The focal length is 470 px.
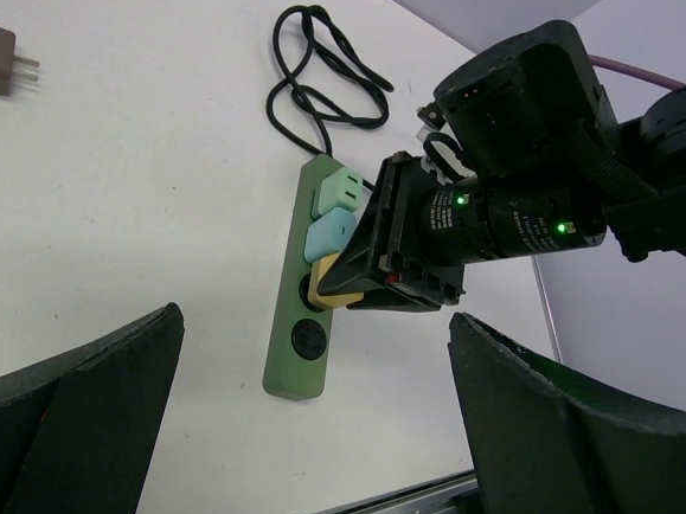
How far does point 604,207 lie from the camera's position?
224 millimetres

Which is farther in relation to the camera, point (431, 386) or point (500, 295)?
point (500, 295)

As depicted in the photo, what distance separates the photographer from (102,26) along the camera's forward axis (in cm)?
40.2

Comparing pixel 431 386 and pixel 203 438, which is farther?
pixel 431 386

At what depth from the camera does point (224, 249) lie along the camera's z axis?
1.351 ft

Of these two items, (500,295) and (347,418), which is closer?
(347,418)

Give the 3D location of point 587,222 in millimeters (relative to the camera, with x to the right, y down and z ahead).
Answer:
(130, -19, 248)

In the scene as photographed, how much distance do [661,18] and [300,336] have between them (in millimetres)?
772

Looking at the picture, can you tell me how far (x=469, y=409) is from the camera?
12.5 cm

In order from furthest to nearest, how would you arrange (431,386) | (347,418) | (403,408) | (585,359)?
(585,359) → (431,386) → (403,408) → (347,418)

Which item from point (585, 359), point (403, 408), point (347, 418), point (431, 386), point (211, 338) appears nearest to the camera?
point (211, 338)

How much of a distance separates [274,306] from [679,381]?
615 millimetres

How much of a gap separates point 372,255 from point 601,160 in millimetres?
147

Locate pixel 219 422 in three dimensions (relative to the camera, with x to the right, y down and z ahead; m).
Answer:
(-0.097, 0.131, 0.361)

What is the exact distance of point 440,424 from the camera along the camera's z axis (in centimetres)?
51.7

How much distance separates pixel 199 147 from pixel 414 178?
21.5 centimetres

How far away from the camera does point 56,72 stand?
0.363m

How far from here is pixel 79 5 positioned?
0.394 meters

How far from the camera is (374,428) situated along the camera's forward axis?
0.457 m

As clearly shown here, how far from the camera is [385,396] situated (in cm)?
47.9

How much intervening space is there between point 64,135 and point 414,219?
0.274m

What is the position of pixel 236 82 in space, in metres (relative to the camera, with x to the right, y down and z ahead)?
(-0.111, -0.181, 0.481)

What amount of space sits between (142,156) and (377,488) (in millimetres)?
370
